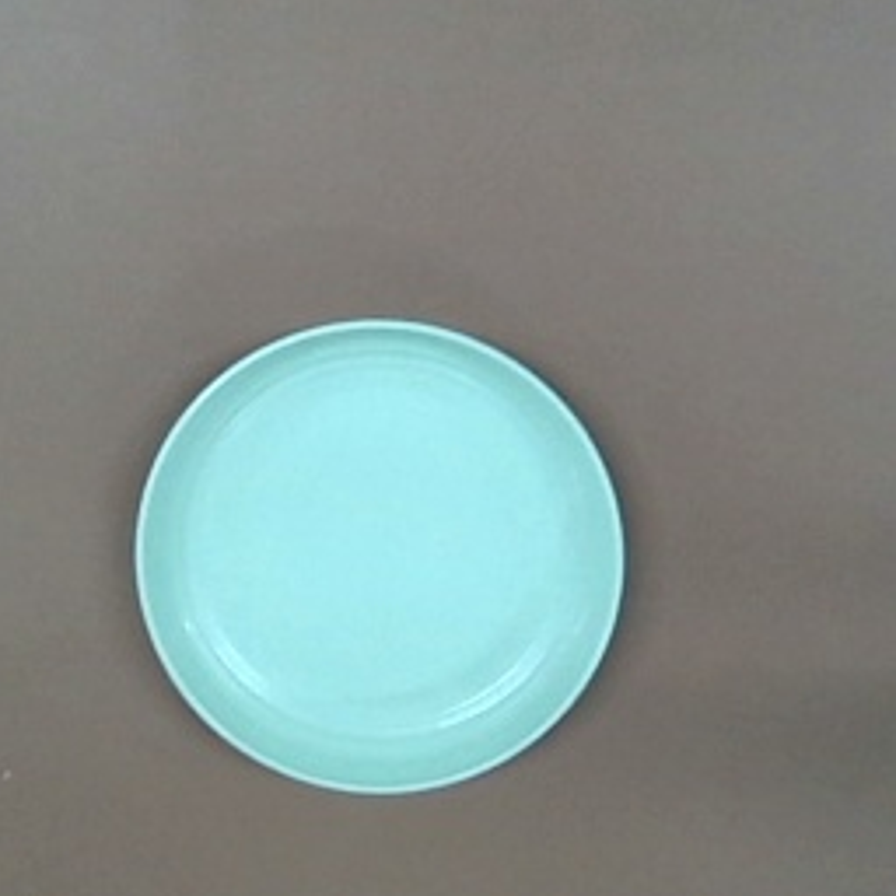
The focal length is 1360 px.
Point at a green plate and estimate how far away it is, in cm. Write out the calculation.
Pixel: (379, 547)
Endpoints: (138, 558), (621, 558)
Size in the image = 621 - 138 = 483 px
Physical size ≈ 19.7 cm
Distance = focal length × physical size / size in the image = 1360 × 19.7 / 483 = 55.5 cm
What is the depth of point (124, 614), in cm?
58.3
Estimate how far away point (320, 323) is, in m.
0.558
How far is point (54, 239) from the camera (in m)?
0.554
